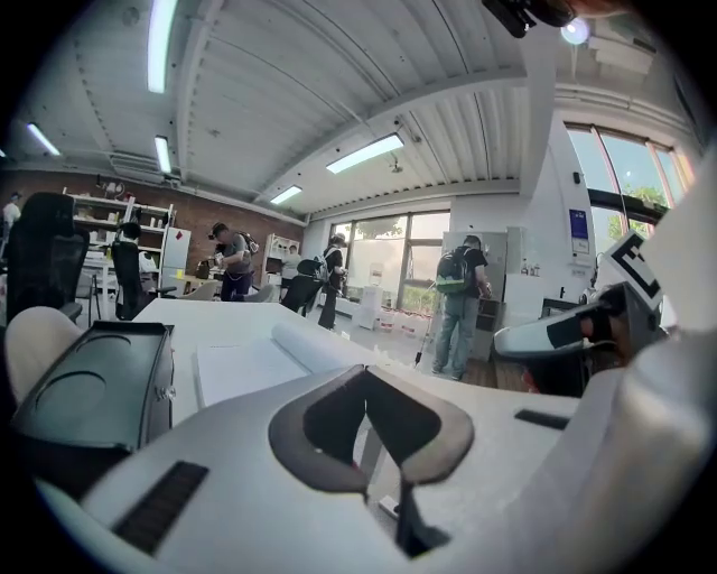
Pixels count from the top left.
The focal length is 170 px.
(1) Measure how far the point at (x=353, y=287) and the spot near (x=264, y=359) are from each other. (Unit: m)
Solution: 3.97 metres
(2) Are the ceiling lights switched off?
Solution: No, the ceiling lights are on.
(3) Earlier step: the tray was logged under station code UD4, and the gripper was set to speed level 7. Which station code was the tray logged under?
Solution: Station code UD4
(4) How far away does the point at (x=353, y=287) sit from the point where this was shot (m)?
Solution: 4.25 metres
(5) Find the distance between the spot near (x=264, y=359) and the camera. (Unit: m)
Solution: 0.29 metres
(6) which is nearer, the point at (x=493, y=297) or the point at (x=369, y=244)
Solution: the point at (x=493, y=297)
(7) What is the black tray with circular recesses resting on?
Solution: The black tray is on the white table.
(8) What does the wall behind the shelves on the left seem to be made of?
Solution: It seems to be made of brick.
